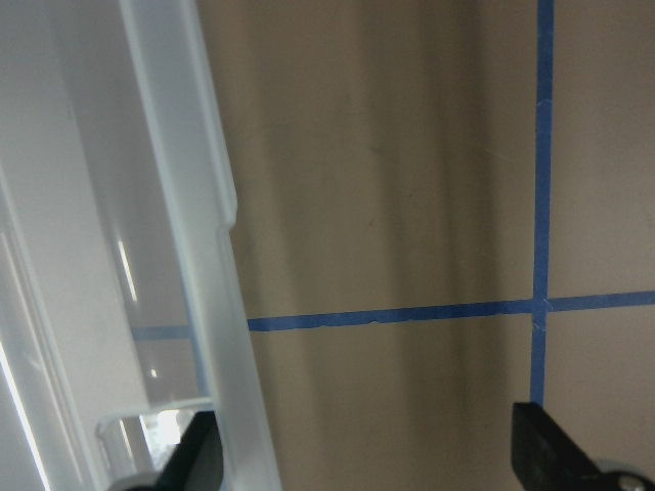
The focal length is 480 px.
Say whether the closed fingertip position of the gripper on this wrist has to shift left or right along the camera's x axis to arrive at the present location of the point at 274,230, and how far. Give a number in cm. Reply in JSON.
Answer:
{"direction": "left", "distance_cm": 4.8}

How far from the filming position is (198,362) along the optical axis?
0.34 m

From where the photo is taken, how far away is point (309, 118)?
0.30 metres

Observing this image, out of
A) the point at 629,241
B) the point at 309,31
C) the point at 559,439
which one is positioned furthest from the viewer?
the point at 629,241

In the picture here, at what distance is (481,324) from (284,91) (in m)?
0.21

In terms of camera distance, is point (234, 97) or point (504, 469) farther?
point (504, 469)

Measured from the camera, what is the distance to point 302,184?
1.019ft

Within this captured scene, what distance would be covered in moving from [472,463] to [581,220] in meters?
0.20

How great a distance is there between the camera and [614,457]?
35.8 centimetres

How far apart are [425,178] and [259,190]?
108 millimetres

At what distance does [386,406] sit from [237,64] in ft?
0.84

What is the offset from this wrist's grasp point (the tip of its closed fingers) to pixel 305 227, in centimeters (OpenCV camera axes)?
(-2.8, -7.0, 15.7)

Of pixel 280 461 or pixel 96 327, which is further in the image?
pixel 280 461

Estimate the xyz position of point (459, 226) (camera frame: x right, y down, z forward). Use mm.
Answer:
(86, -13, 317)

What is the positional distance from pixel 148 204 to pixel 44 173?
0.07 meters

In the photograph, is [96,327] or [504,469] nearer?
[96,327]

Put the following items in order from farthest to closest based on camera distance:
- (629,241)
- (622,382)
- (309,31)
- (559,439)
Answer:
1. (622,382)
2. (629,241)
3. (309,31)
4. (559,439)

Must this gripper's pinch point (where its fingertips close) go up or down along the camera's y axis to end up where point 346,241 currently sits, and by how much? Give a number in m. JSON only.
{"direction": "up", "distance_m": 0.060}

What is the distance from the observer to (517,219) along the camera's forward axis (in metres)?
0.32

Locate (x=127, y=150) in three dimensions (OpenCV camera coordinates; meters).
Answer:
(-0.129, -0.061, 0.304)

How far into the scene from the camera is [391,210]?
315 mm

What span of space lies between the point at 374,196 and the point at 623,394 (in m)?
0.23

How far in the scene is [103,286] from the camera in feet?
1.06

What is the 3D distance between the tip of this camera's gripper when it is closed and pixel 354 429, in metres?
0.21

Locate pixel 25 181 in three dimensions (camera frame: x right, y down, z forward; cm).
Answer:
(-19.7, -4.1, 30.6)

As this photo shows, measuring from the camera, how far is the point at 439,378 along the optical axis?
0.34 metres

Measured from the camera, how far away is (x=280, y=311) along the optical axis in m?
0.33
